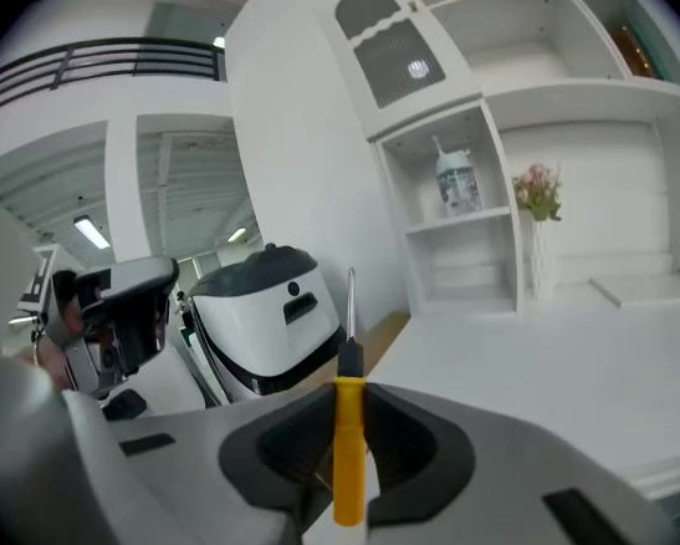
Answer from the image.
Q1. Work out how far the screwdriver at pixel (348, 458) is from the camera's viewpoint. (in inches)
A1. 3.3

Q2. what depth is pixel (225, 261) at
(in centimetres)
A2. 562.3

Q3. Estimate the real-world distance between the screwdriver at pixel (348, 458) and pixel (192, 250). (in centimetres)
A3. 670.2

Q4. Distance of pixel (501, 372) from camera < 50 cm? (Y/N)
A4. Y

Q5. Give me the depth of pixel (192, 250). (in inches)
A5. 195.0

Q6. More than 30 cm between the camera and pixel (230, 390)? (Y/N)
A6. Y

